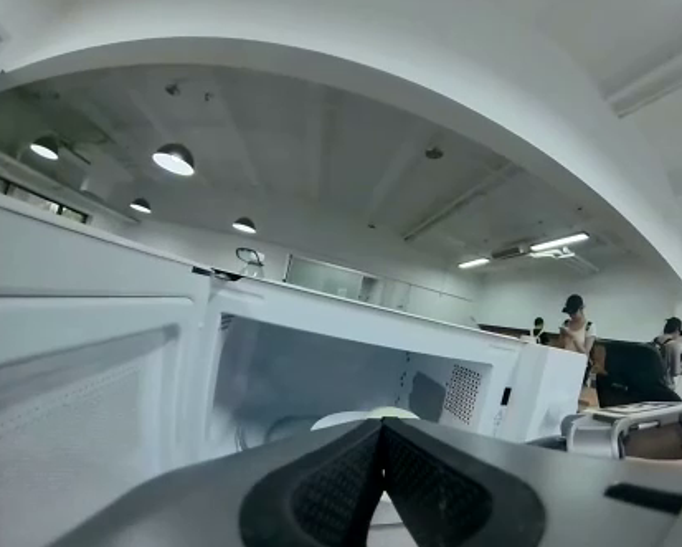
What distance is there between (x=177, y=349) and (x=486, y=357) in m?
0.277

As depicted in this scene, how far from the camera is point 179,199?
14.812 ft

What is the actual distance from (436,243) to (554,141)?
3.889 metres

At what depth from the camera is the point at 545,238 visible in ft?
11.024

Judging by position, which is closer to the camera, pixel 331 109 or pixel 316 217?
pixel 331 109

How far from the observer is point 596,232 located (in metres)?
2.589

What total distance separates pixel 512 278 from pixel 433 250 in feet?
6.232

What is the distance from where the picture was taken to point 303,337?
17.99 inches

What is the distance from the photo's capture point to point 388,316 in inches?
8.46

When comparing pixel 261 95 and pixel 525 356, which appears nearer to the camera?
pixel 525 356

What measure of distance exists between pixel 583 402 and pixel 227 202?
18.223 ft

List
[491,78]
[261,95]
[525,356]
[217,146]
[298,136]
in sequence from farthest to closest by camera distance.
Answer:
[217,146], [298,136], [261,95], [491,78], [525,356]

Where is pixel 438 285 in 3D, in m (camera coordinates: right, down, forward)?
(2.053, 0.233, 5.002)

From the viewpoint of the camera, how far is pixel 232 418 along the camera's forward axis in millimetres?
311

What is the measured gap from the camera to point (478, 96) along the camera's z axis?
1100 millimetres

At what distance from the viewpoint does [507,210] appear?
310.4 centimetres

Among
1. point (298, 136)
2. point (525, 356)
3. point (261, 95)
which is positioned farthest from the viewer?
point (298, 136)

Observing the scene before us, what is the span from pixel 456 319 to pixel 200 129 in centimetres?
568.3

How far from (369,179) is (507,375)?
3515 millimetres

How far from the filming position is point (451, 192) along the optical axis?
3.178 metres

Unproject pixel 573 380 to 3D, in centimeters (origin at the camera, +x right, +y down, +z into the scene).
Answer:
(27.9, 12.9, 20.9)

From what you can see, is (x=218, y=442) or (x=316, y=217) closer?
(x=218, y=442)

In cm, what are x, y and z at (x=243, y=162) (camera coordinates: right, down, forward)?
(-151.9, -170.1, 365.8)
